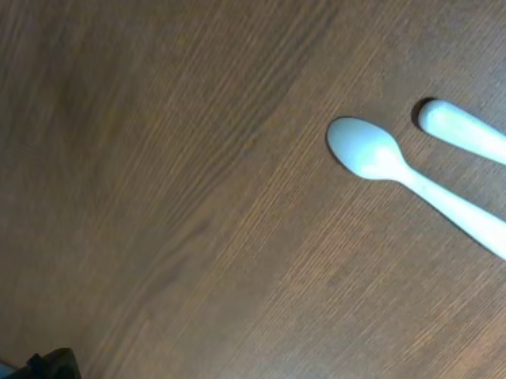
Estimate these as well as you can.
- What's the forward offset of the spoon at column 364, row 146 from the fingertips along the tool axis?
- 203mm
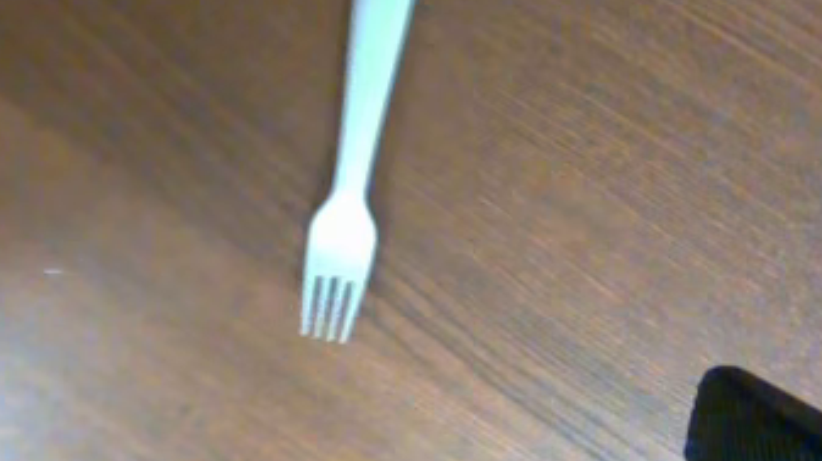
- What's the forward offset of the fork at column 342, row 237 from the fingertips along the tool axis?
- 196mm
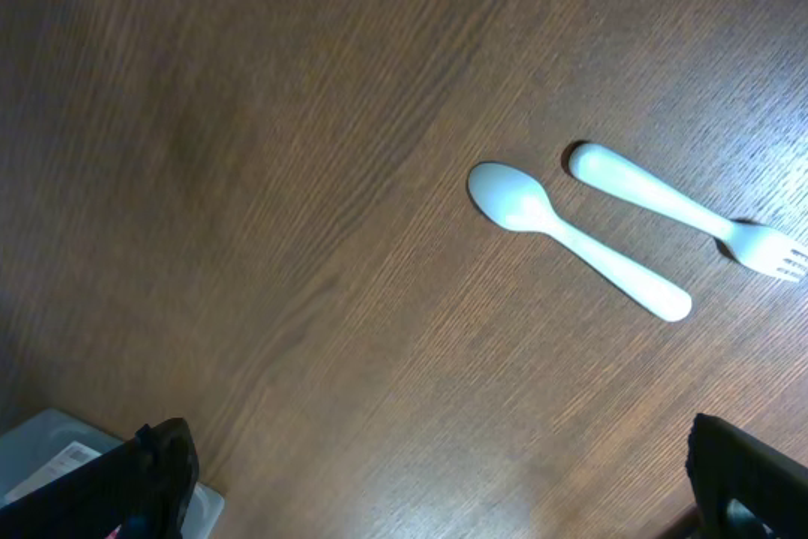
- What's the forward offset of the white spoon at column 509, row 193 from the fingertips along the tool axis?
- 203mm
